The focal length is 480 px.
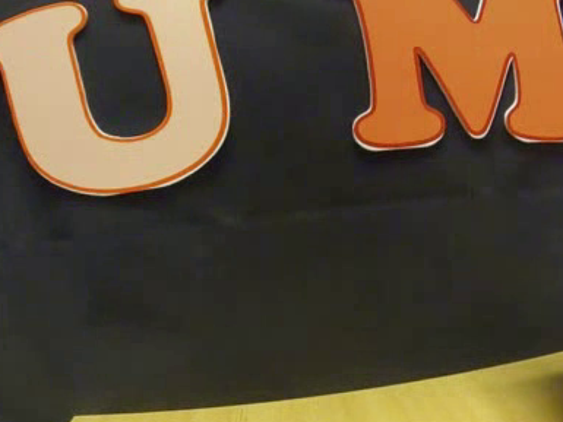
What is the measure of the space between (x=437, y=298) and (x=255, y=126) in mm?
374

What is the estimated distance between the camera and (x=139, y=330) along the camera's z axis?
635 millimetres

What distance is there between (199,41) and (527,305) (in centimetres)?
62.5

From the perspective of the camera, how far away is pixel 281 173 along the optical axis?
60.3cm

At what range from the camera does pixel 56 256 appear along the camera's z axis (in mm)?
605

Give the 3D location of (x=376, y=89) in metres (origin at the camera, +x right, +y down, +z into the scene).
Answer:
(0.128, -0.180, 0.586)

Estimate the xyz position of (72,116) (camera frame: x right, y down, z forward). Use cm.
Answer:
(-26.1, -15.1, 55.8)

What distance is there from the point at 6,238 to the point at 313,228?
17.15 inches

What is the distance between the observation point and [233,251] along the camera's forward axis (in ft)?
2.038

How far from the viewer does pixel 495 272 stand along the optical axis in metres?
0.638

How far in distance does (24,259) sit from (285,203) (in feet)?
1.258

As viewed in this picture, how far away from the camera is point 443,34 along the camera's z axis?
0.579 m

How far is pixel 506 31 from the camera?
580 millimetres

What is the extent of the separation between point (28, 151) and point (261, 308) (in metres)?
0.406

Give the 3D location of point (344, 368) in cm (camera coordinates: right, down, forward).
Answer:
(10.3, 26.1, 66.4)

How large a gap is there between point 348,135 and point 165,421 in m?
0.579

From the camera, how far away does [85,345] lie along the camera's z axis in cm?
62.8

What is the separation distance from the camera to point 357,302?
2.124 feet
